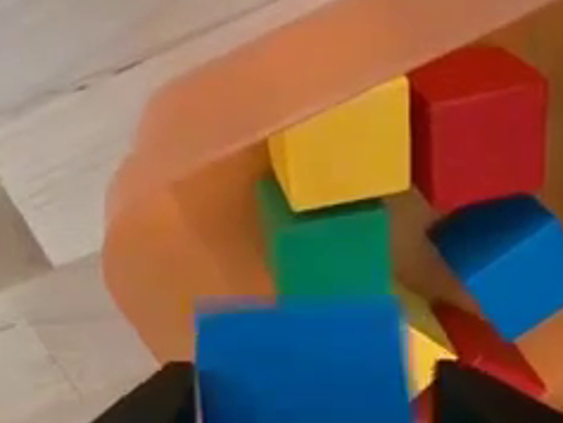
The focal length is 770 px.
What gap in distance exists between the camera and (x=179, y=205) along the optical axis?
0.209 metres

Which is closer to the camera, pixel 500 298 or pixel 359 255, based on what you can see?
pixel 359 255

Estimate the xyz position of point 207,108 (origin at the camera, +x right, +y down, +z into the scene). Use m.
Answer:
(-0.017, -0.023, 0.176)

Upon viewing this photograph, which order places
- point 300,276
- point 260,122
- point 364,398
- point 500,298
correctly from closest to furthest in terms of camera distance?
point 364,398 → point 260,122 → point 300,276 → point 500,298

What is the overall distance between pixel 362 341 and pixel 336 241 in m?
0.081

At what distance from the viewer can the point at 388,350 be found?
10.2cm

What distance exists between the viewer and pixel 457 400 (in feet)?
0.318

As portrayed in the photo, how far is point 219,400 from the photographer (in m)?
0.099

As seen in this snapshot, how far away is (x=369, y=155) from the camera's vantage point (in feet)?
0.584

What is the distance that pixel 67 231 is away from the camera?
21.7 cm

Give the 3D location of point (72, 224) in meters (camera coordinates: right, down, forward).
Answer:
(-0.059, 0.004, 0.216)

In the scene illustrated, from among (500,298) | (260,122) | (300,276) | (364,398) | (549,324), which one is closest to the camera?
(364,398)

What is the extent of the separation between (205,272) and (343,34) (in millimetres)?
77

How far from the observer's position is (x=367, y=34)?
0.572 ft

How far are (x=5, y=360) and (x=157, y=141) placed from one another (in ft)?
0.317

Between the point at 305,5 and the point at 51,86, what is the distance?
0.068 m

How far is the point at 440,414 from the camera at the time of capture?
0.336ft

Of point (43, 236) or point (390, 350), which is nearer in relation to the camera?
point (390, 350)

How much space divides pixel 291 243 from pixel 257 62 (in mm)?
44

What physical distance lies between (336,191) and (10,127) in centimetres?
8.7

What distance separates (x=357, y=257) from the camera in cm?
18.3

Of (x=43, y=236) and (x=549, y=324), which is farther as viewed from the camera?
(x=549, y=324)

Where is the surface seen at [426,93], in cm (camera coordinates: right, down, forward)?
(3.3, -2.6, 17.8)
